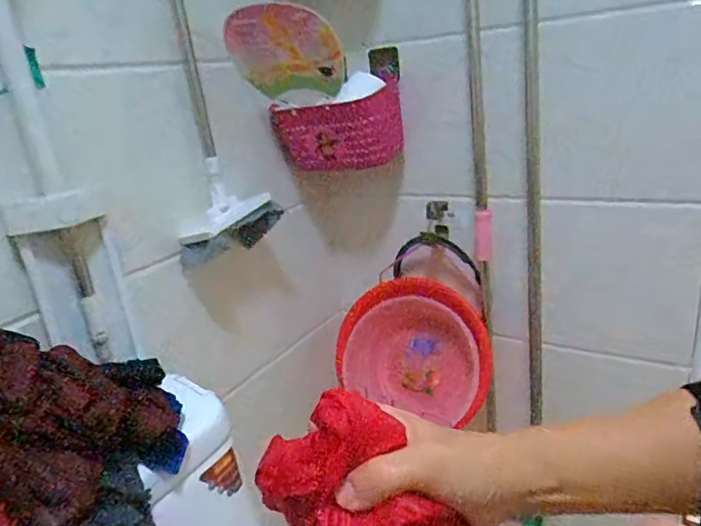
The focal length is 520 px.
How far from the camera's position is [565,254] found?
0.993m

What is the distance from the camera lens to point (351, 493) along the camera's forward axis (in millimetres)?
326

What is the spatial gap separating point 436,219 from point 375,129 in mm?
231

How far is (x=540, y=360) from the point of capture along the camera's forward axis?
104.1 centimetres

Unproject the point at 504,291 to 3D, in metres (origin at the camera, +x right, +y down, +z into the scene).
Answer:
(0.318, 0.059, 1.074)

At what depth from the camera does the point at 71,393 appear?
0.560 m

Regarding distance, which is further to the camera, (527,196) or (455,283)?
(455,283)

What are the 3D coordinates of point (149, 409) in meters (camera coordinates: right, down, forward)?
(-0.239, 0.174, 0.619)

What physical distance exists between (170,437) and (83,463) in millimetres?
104

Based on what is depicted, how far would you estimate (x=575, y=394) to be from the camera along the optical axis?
1.052 m

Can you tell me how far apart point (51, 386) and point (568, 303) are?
2.912 feet

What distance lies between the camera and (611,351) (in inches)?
39.16

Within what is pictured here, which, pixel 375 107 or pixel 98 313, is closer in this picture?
pixel 98 313

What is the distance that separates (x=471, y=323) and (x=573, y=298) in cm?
21.0

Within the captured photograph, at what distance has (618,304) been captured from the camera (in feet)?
3.200

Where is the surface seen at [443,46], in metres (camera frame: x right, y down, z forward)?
(0.186, -0.436, 1.045)

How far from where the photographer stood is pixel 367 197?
1160 millimetres

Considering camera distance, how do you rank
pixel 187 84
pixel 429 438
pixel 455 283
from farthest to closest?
pixel 455 283 → pixel 187 84 → pixel 429 438

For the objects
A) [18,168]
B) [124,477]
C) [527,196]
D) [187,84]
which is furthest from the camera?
[527,196]

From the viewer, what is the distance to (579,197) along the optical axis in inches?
36.45

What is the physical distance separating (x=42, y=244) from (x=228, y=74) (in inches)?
19.90

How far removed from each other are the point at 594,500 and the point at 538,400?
0.749m

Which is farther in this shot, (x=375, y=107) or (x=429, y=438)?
(x=375, y=107)
